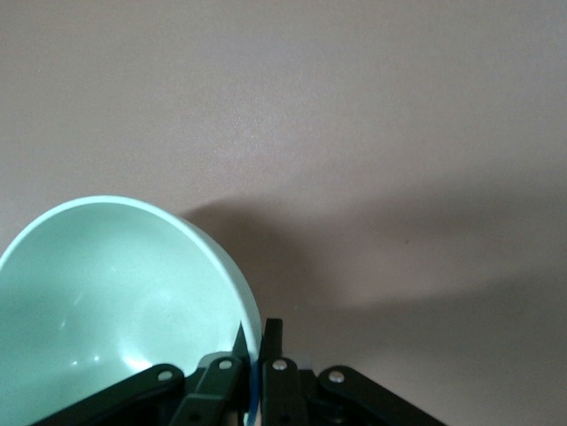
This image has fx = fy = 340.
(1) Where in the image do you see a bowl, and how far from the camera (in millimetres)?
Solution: (115, 292), 185 millimetres
